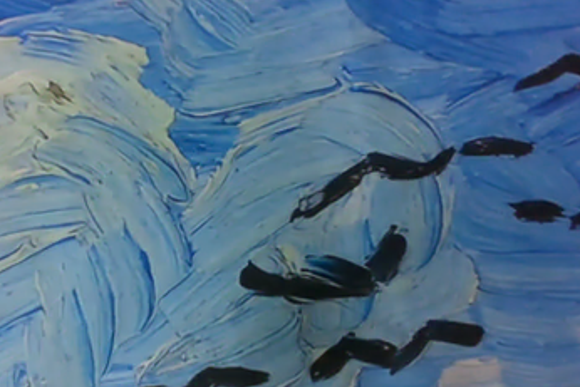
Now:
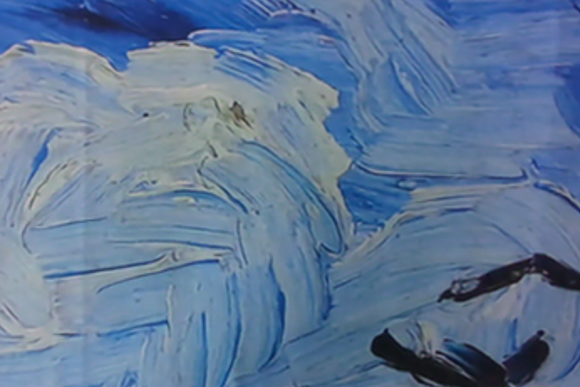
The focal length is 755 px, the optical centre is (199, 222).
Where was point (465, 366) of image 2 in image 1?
[331, 276]
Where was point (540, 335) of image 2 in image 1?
[394, 230]
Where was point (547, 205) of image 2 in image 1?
[367, 105]
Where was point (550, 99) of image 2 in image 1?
[343, 4]
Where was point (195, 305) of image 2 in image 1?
[64, 285]
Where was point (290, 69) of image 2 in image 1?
[94, 38]
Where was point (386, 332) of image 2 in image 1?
[250, 264]
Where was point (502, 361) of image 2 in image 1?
[364, 263]
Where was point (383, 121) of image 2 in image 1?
[194, 65]
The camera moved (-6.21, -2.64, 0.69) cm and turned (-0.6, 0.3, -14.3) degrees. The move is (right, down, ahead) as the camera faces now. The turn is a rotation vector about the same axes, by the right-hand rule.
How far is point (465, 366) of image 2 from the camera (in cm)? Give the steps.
Match in image 1: (331, 276)
Lens distortion: small
Corrected for the turn = (331, 276) rotated by (0.6, -0.3, 14.3) degrees = (310, 298)
Shift in x = 310 - 465 = -155 px
Pixels from centre = 310 - 199 = 111 px
Depth = (focal length * move right - pixels from centre * move ahead) / shift = (755 * (-6.21) - 111 * 0.69) / (-155) = (-4688.55 - 76.59) / (-155) = -4765.14 / (-155) = 30.7 cm
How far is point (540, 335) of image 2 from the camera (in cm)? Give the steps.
Match in image 1: (394, 230)
Lens distortion: small
Corrected for the turn = (394, 230) rotated by (0.6, -0.3, 14.3) degrees = (383, 270)
Shift in x = 383 - 540 = -157 px
Pixels from centre = 383 - 199 = 184 px
Depth = (focal length * move right - pixels from centre * move ahead) / shift = (755 * (-6.21) - 184 * 0.69) / (-157) = (-4688.55 - 126.96) / (-157) = -4815.51 / (-157) = 30.7 cm
